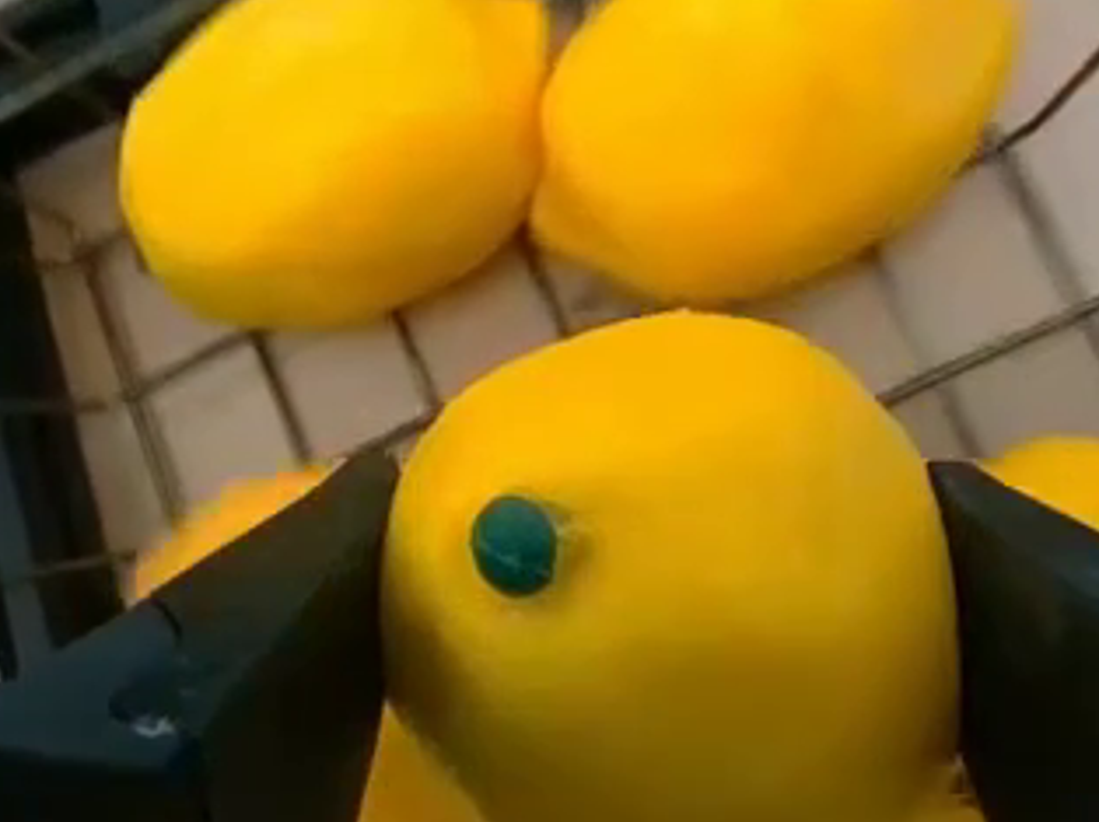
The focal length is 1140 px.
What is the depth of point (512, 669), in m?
0.083
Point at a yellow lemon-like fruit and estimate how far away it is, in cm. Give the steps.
Position in the image: (670, 578)
Edges: (387, 661), (943, 550)
Apparent size = sqrt((943 - 387)^2 + (661 - 550)^2) = 567 px
Real size ≈ 4.4 cm
Depth = focal length * real size / apparent size = 1140 * 4.4 / 567 = 8.8 cm
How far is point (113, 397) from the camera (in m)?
0.210
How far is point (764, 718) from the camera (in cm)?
8.2
